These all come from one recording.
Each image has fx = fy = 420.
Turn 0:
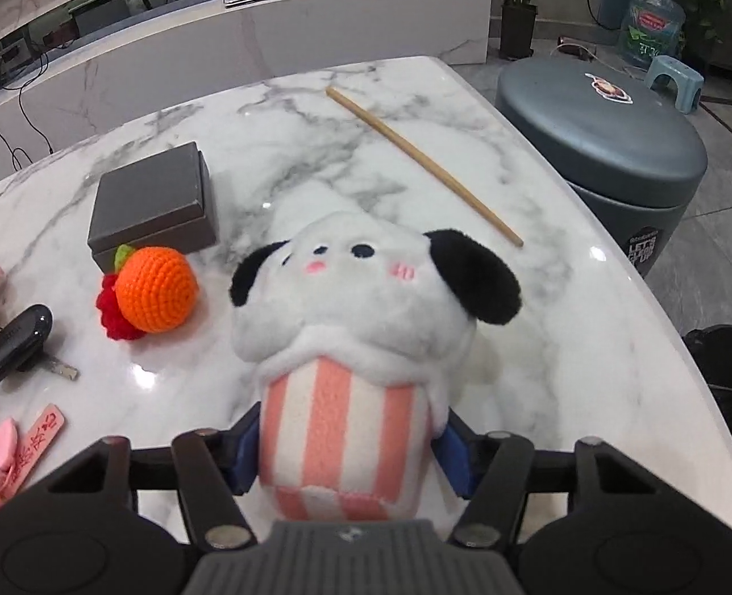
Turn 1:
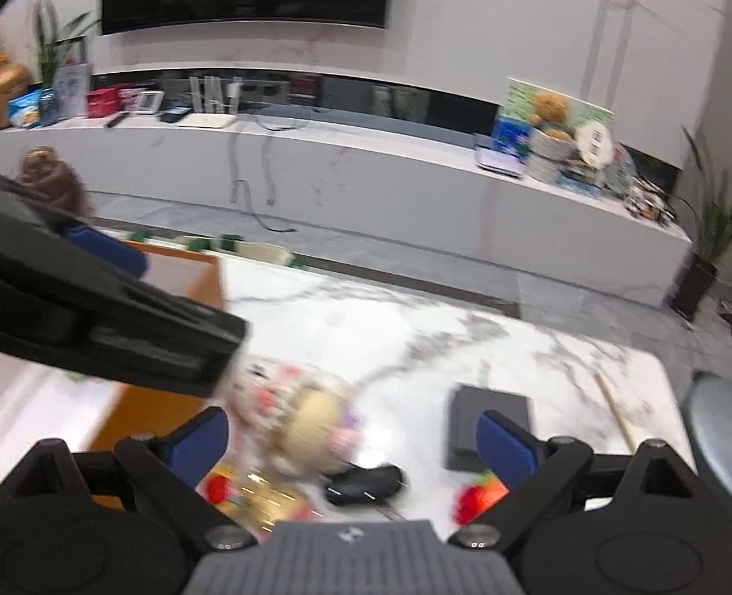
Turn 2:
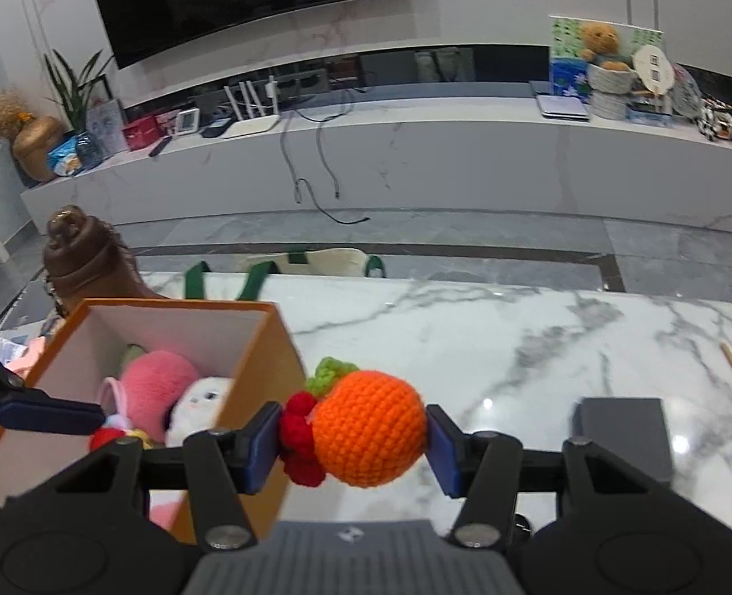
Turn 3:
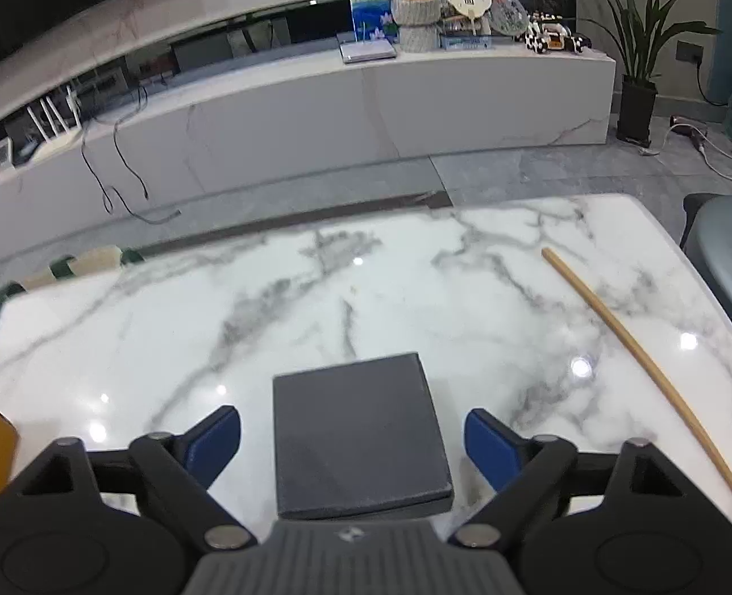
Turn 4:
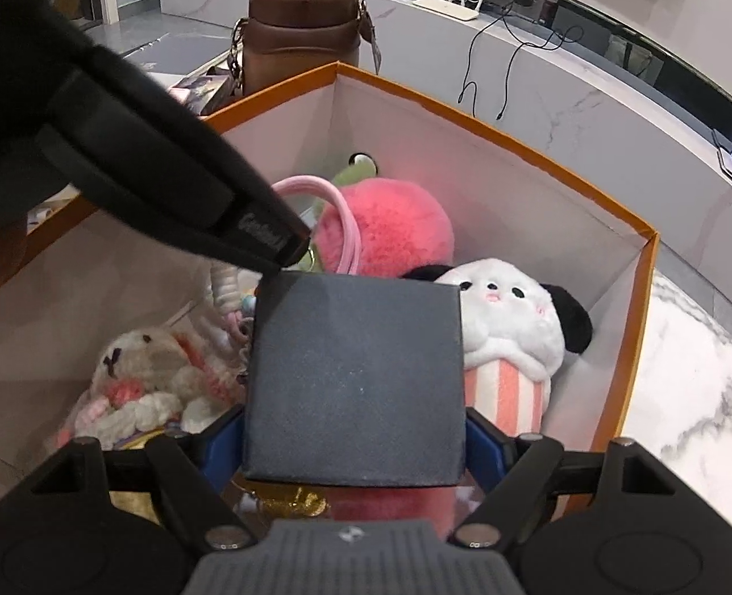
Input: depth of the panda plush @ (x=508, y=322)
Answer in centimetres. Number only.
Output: 19
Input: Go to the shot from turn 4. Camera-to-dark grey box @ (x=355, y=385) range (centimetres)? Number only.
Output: 12
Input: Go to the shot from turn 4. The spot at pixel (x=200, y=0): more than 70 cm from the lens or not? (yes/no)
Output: Yes
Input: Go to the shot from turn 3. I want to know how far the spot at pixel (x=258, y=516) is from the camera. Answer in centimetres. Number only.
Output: 18
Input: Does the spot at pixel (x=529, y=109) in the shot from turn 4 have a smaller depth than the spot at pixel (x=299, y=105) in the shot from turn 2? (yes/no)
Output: Yes
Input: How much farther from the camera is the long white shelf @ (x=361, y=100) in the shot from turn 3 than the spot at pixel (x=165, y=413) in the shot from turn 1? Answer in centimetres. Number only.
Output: 81
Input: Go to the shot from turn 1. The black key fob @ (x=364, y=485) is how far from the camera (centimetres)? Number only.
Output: 30
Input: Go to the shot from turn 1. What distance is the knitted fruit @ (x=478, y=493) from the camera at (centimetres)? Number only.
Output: 29
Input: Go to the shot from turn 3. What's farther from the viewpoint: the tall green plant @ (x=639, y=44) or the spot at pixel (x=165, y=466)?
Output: tall green plant @ (x=639, y=44)
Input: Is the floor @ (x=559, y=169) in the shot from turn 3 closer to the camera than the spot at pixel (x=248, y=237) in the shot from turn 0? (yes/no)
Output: No
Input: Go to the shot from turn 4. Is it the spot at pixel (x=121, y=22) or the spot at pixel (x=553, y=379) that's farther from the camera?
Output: spot at pixel (x=121, y=22)
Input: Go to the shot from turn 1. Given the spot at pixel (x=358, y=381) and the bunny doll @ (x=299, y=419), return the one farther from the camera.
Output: spot at pixel (x=358, y=381)
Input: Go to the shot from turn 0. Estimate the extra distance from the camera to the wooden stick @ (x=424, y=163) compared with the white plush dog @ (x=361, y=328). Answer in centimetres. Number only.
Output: 16
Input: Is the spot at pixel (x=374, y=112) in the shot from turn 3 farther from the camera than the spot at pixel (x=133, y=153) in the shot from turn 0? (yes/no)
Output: Yes
